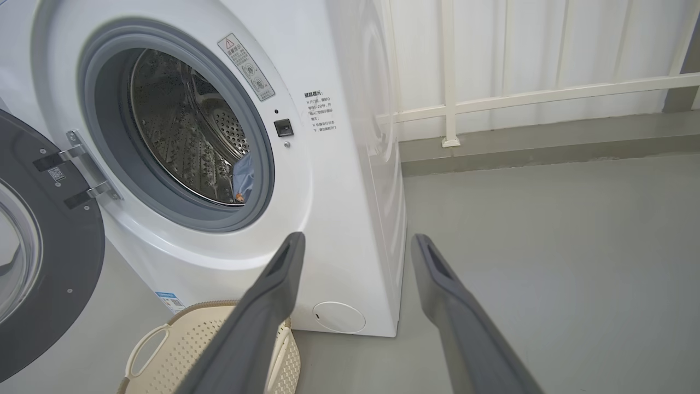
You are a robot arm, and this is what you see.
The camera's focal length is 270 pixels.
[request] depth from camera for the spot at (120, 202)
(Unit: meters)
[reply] 0.521m
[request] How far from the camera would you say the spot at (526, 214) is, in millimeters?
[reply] 783mm
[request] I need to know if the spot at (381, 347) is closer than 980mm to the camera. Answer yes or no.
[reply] Yes
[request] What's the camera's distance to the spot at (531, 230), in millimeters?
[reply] 723mm
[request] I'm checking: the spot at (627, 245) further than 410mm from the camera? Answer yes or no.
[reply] Yes
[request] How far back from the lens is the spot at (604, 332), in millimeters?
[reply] 465mm
